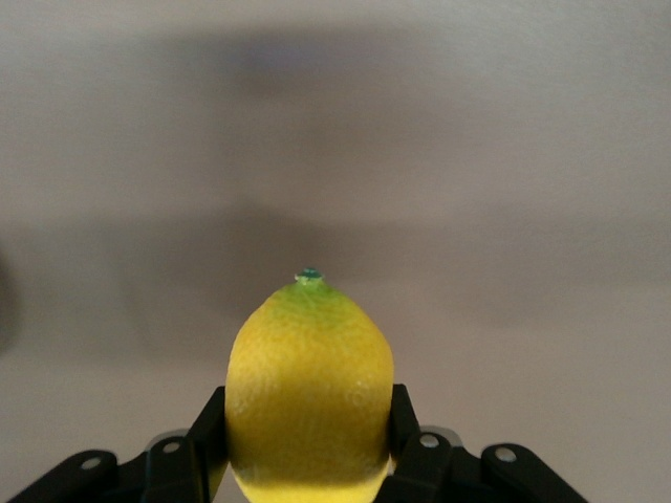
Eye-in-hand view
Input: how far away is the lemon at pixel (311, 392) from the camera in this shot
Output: about 12.5 cm
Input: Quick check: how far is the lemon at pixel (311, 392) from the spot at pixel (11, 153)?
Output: about 25.6 cm
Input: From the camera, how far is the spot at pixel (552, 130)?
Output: about 20.8 cm
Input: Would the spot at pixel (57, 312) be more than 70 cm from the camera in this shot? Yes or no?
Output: no
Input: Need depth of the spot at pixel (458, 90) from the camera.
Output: about 20.5 cm
